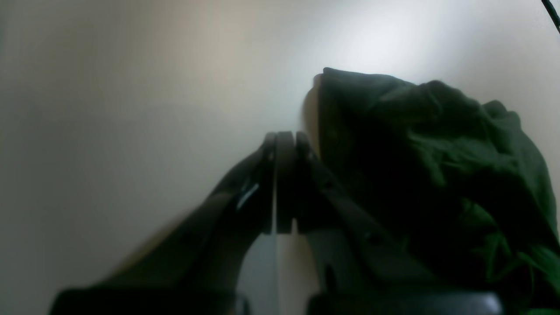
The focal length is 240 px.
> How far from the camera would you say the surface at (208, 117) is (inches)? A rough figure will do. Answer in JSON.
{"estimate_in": 5}
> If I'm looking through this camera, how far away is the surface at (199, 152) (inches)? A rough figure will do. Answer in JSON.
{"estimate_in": 5}
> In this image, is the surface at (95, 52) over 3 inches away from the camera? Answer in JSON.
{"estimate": true}
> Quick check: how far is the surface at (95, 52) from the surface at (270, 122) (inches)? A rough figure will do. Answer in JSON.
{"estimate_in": 4}
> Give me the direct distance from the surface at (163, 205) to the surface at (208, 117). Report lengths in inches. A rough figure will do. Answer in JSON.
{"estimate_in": 2}
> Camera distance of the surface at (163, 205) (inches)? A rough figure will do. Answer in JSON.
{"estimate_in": 5}
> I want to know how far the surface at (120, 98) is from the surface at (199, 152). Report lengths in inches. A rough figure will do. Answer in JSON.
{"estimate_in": 2}
